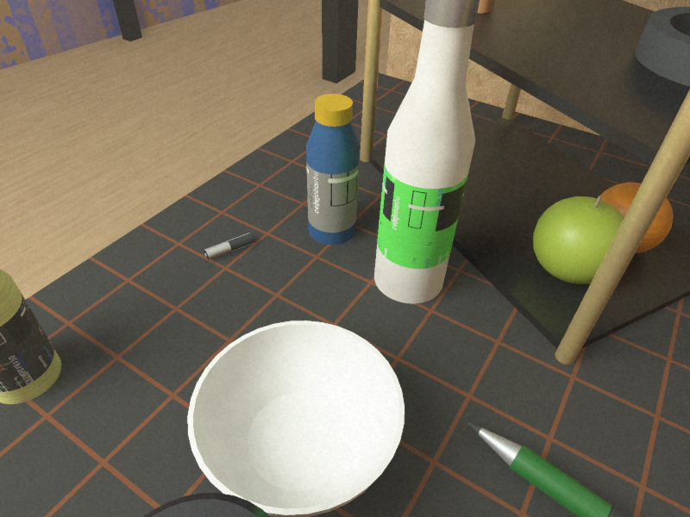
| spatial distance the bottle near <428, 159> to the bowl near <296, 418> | 19 centimetres |
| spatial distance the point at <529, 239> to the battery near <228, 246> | 28 centimetres |
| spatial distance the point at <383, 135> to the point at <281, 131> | 135 centimetres |
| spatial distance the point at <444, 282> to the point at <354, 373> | 14 centimetres |
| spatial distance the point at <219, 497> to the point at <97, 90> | 229 centimetres |
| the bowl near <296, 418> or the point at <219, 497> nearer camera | the point at <219, 497> |
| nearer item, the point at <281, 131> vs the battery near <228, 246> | the battery near <228, 246> |
